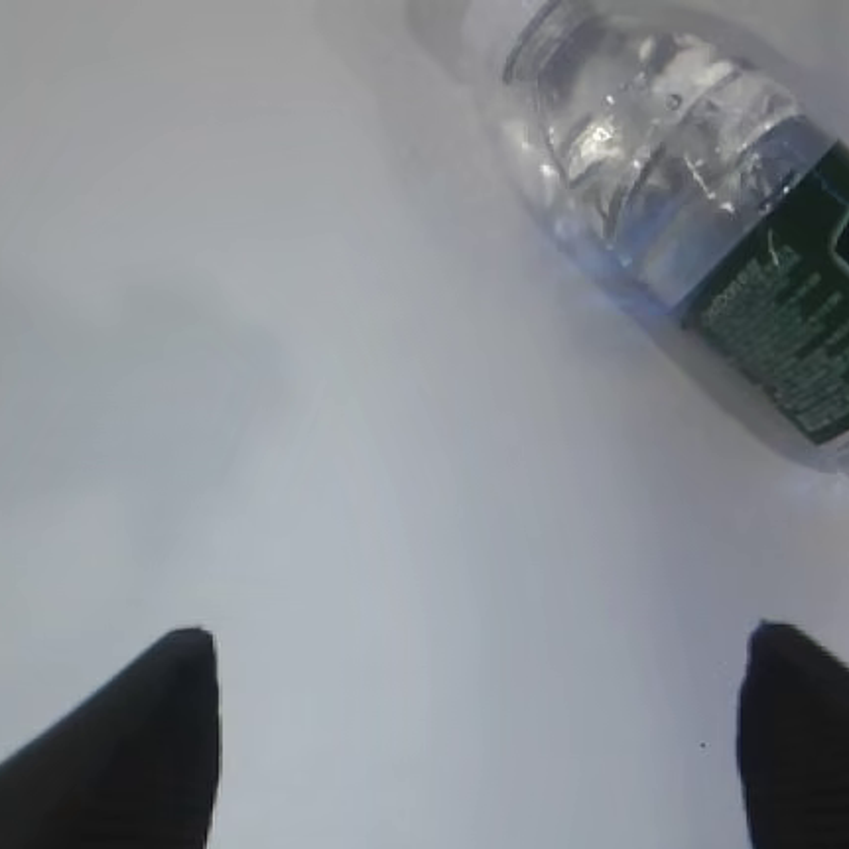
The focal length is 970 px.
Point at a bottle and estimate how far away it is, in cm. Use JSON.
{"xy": [775, 245], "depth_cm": 23.3}
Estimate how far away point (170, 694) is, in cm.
10.2
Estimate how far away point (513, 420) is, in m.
0.289
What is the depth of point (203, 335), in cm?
29.1
